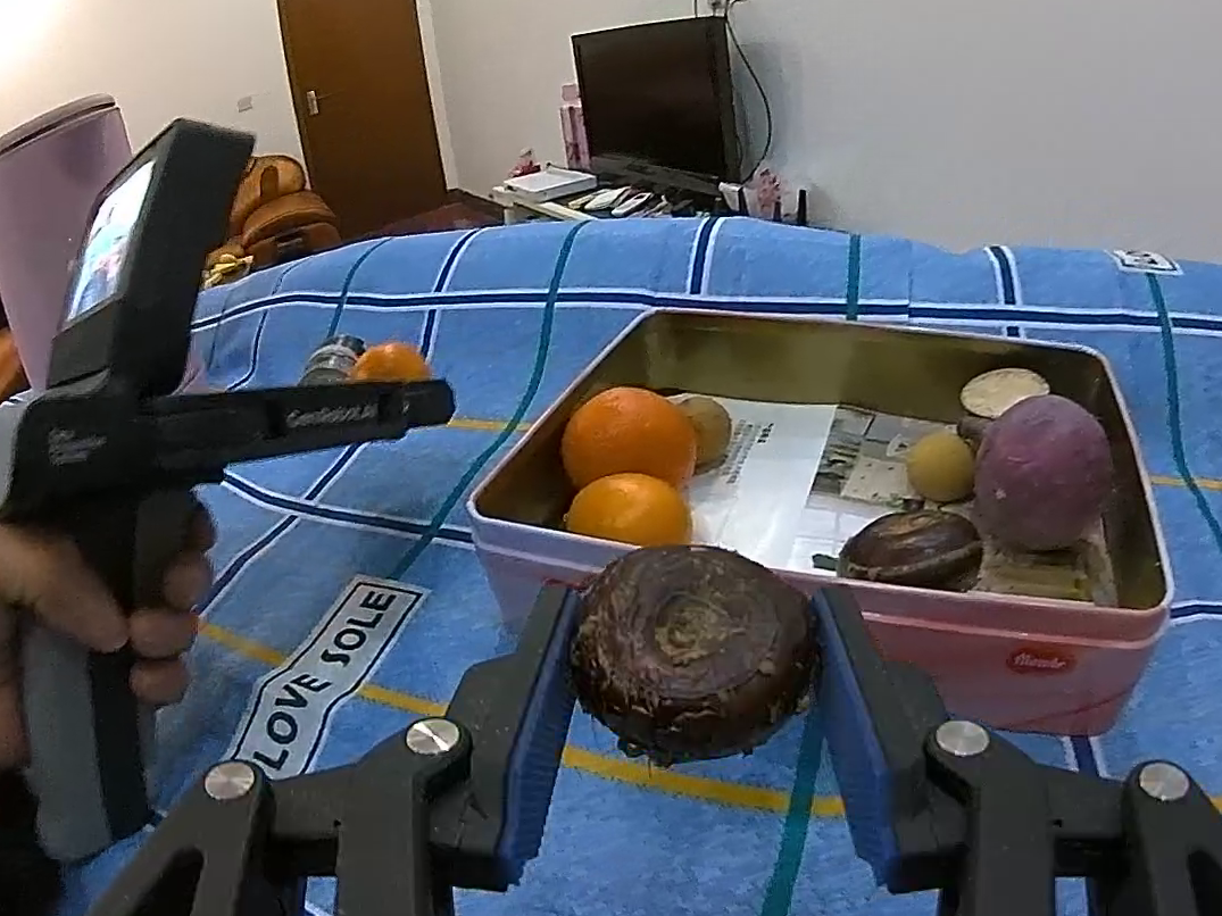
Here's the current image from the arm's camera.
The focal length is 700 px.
### If a background remover erased everything farther away than the nearer of the dark brown round fruit seen at (x=692, y=654) and the purple fruit seen at (x=1044, y=475), would the dark brown round fruit seen at (x=692, y=654) survive?
yes

### To set a cup at the far left of the pair in the image, next to which object should it go, the dark brown round fruit seen at (x=692, y=654) or the purple fruit seen at (x=1044, y=475)?
the dark brown round fruit

### Suppose a person claims the purple fruit seen at (x=1044, y=475) is closer to the lens than the dark brown round fruit seen at (x=692, y=654). Is that person right or wrong?
wrong

### If you swept your gaze across the photo from one side edge to the other, which edge, left or right, should you start from to reach the pink tin seen at (x=1058, y=664) as late as possible?
left

### Should a gripper that must stay clear of the purple fruit seen at (x=1044, y=475) avoid moving left from the dark brown round fruit seen at (x=692, y=654), as seen by the camera?
no

### On which side should I place a label so it stays clear of the pink tin seen at (x=1058, y=664), right or left?
left

